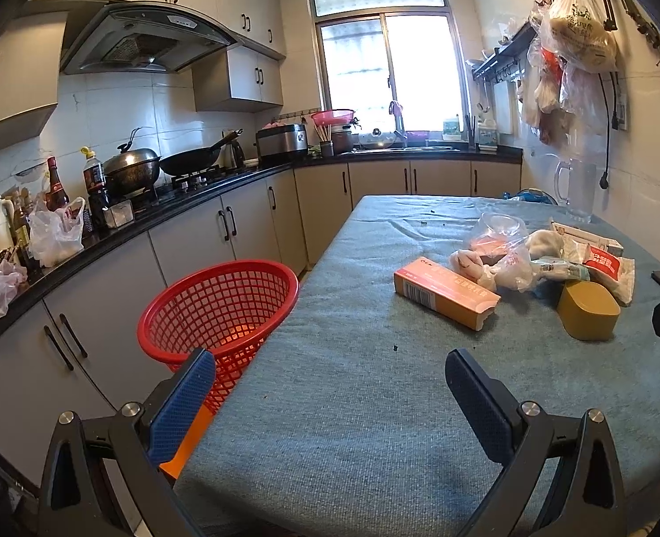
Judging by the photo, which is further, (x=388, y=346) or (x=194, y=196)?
(x=194, y=196)

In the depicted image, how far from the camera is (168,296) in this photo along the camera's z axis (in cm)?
32.8

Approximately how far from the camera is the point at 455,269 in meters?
0.269

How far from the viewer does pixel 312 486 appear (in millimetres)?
109

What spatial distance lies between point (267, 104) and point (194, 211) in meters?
1.396

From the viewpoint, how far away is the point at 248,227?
119.8 centimetres

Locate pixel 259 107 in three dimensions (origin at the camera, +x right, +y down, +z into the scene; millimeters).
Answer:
(-556, -1270, 1818)

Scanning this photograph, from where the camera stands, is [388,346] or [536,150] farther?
[536,150]

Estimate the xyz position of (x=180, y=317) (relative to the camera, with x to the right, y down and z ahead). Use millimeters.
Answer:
(-218, 70, 346)

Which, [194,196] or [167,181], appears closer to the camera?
[194,196]

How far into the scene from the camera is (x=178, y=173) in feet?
3.588

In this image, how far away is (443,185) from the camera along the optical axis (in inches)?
56.41

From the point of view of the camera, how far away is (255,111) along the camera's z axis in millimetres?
1916

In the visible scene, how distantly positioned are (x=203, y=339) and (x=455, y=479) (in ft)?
1.257

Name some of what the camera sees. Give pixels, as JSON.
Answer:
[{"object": "red mesh basket", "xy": [218, 313]}]

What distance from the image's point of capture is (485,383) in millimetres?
76

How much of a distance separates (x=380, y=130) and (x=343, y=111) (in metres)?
0.339

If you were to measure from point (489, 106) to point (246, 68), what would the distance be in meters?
1.694
